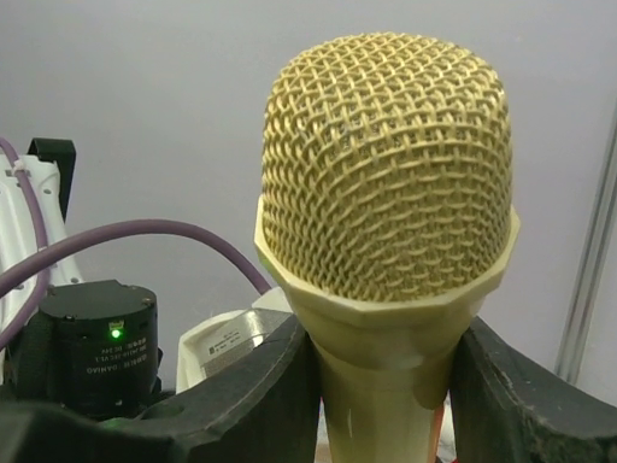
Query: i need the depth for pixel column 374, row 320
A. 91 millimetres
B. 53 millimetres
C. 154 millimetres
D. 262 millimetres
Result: A
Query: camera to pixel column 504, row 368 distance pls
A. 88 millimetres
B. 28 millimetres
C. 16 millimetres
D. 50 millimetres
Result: A
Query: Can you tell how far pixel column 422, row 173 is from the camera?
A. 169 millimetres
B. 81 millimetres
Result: B
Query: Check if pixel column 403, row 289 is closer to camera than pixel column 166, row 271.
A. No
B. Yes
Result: B
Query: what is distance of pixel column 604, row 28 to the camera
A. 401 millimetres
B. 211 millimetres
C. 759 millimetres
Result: C
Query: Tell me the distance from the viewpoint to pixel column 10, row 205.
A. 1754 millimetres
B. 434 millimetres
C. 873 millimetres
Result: B
